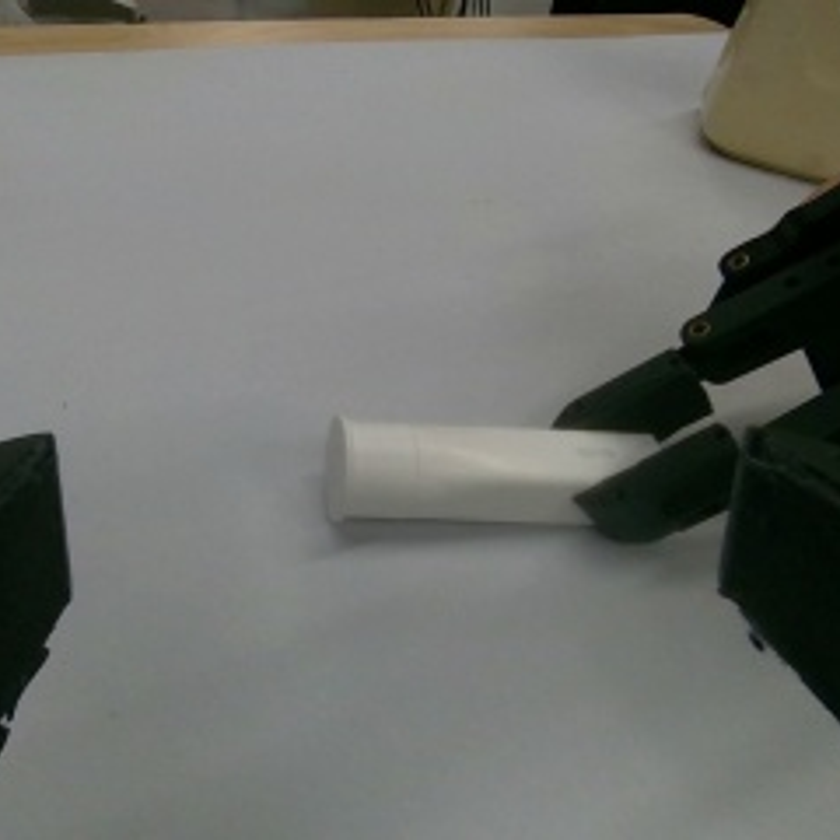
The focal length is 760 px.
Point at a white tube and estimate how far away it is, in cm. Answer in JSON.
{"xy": [467, 474], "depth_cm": 18.9}
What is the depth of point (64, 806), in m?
0.145
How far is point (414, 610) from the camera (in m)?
0.184
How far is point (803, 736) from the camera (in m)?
0.174
